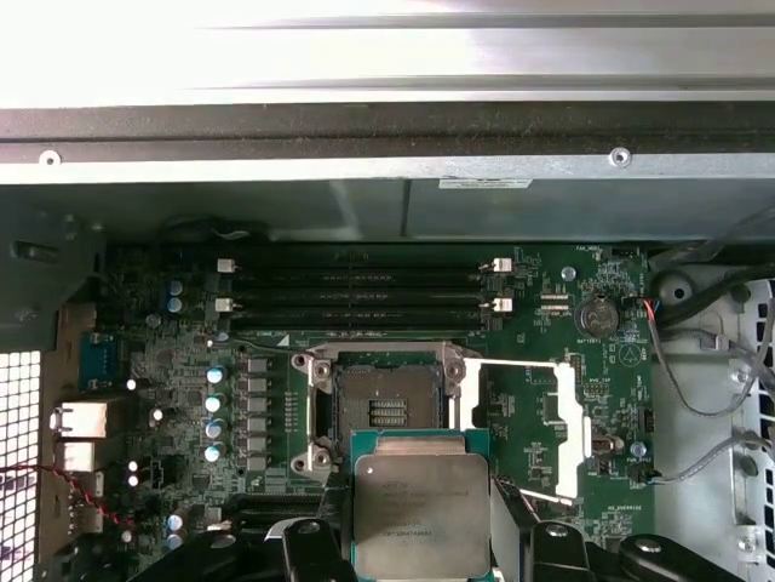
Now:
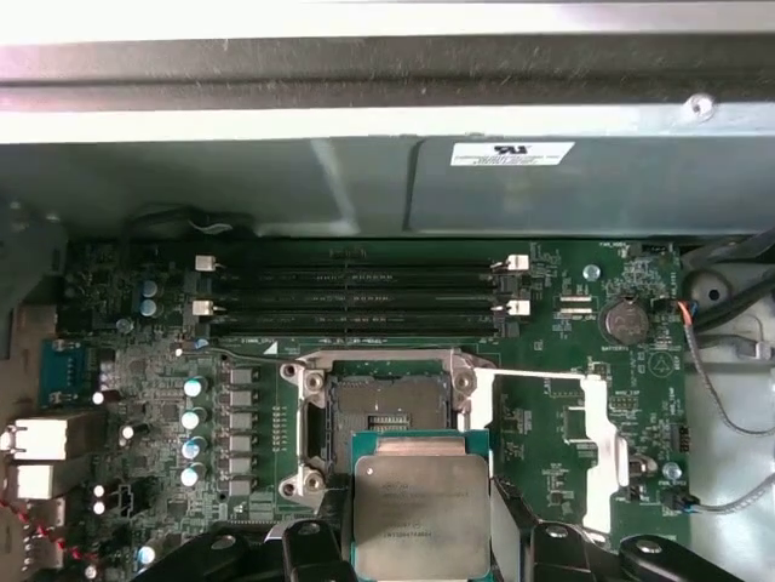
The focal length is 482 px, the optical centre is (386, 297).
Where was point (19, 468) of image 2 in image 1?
[66, 445]
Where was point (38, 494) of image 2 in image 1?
[81, 467]
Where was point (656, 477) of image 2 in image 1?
[625, 454]
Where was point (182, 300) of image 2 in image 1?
[204, 297]
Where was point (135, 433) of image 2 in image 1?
[163, 415]
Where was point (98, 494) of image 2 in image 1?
[132, 468]
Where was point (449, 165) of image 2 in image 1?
[438, 188]
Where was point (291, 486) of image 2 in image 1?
[301, 463]
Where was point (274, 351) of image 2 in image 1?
[286, 343]
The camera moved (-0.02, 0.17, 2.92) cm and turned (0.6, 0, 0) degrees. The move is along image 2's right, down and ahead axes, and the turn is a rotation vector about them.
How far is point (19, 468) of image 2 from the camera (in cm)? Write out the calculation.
In image 1: (66, 445)
Lens distortion: small
With the camera's turn undone = (66, 445) rotated by (-0.6, 0, 0) degrees = (65, 451)
Disparity in x = 65 - 19 = 46 px
Pixels from centre = 65 - 386 = -321 px
Depth = (focal length * move right - pixels from centre * move ahead) / disparity = (482 * (-0.02) - (-321) * 2.92) / 46 = (-9.64 - (-937.32)) / 46 = 927.68 / 46 = 20.2 cm
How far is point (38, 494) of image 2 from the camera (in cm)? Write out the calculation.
In image 1: (81, 467)
Lens distortion: small
With the camera's turn undone = (81, 467) rotated by (-0.6, 0, 0) degrees = (80, 473)
Disparity in x = 80 - 38 = 42 px
Pixels from centre = 80 - 386 = -306 px
Depth = (focal length * move right - pixels from centre * move ahead) / disparity = (482 * (-0.02) - (-306) * 2.92) / 42 = (-9.64 - (-893.52)) / 42 = 883.88 / 42 = 21.0 cm
